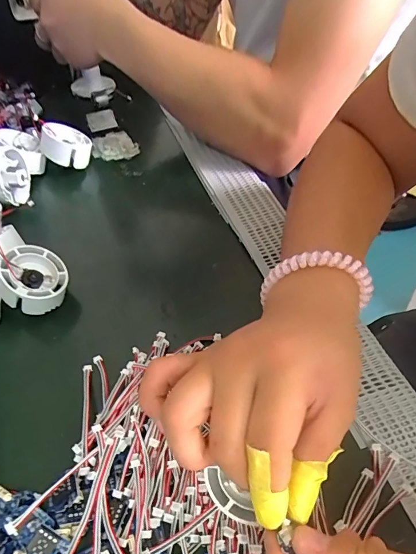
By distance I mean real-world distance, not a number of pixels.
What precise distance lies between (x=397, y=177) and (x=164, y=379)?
0.25 metres

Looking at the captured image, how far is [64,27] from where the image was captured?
47.7 cm

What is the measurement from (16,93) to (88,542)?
22.68 inches

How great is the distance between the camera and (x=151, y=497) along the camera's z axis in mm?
203

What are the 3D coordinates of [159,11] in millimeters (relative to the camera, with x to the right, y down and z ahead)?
(-81, -371, 697)

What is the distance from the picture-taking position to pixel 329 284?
0.22 meters

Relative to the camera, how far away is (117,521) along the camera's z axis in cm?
19.4

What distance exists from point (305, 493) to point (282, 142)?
1.267 ft

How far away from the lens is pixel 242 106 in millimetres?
454

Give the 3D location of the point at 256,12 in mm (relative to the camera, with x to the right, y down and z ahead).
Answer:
(55, -307, 589)

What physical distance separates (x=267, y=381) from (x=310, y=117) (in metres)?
0.37

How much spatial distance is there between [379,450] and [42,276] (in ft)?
0.96

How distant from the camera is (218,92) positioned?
1.502 feet

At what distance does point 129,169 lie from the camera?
1.587 ft

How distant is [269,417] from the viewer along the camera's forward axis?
14.1cm

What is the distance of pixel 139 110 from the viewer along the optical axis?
61.2cm

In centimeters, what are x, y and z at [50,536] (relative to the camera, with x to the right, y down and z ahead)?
(-9.2, 15.2, 18.2)
